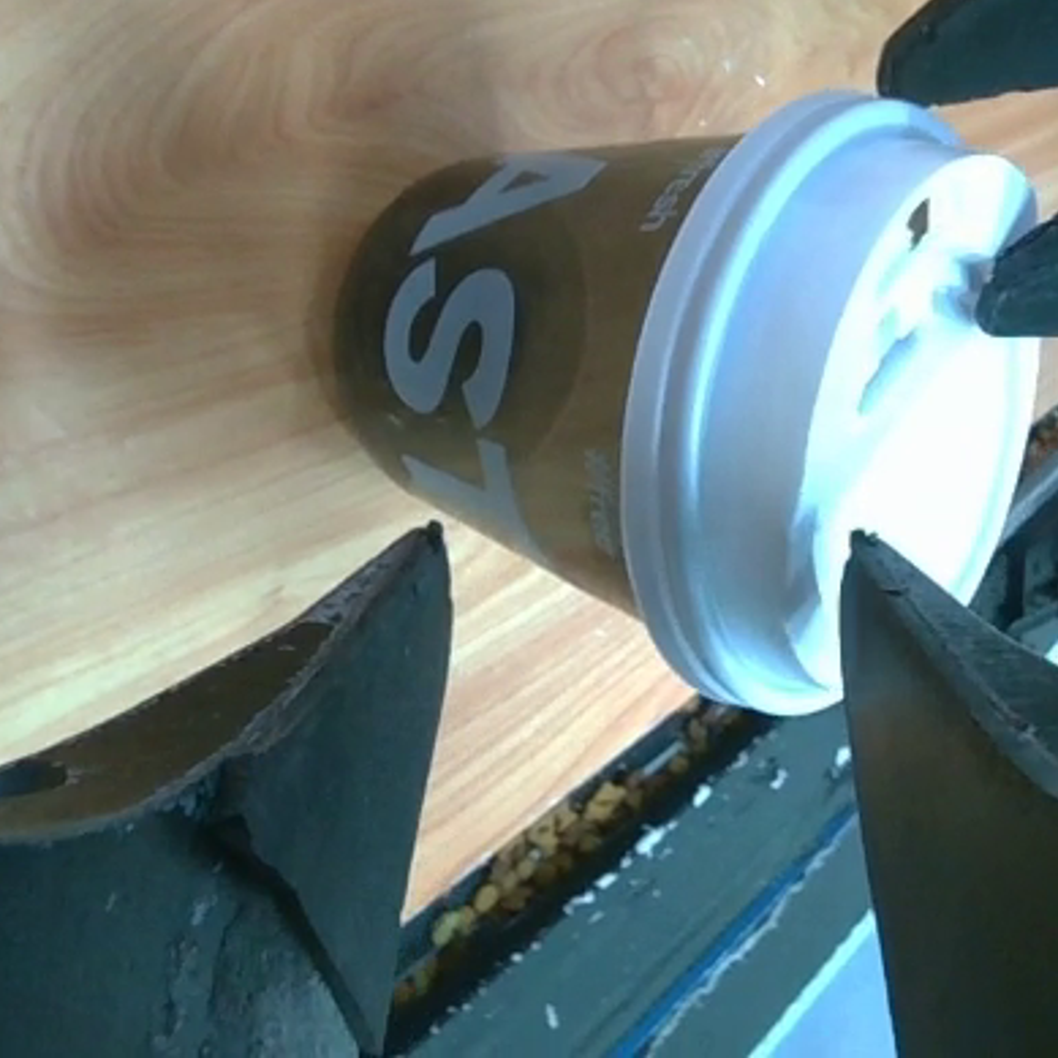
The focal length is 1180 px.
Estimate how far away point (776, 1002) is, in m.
0.398
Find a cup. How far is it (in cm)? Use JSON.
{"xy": [678, 376], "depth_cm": 14.0}
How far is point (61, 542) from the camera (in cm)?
18.0
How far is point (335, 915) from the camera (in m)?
0.094
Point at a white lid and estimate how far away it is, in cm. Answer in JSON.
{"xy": [839, 431], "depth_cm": 14.5}
